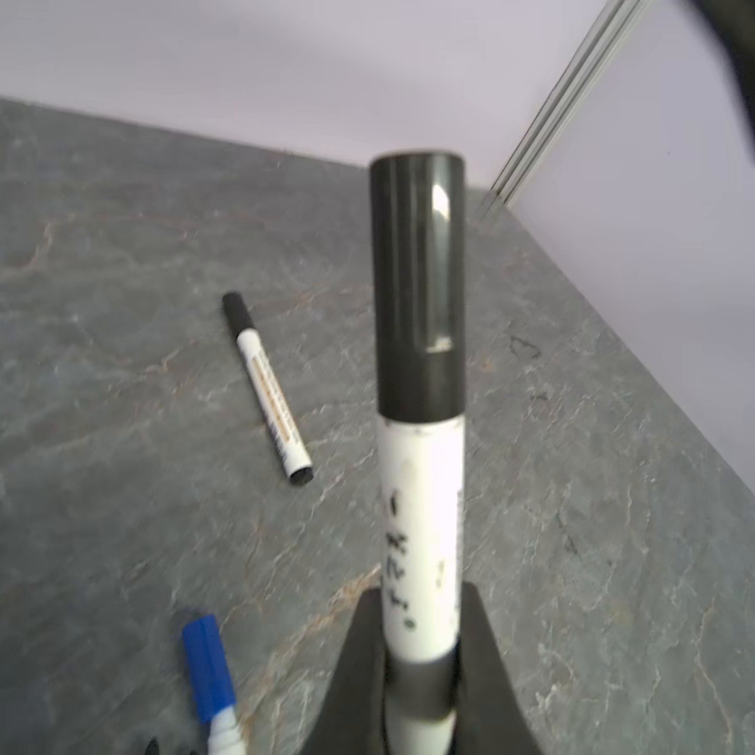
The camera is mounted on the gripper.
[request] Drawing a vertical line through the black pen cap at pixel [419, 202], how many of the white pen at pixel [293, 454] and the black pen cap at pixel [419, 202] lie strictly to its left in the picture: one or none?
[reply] One.
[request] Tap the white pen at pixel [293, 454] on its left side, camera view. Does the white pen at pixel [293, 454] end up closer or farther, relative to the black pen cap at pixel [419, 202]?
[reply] Closer.
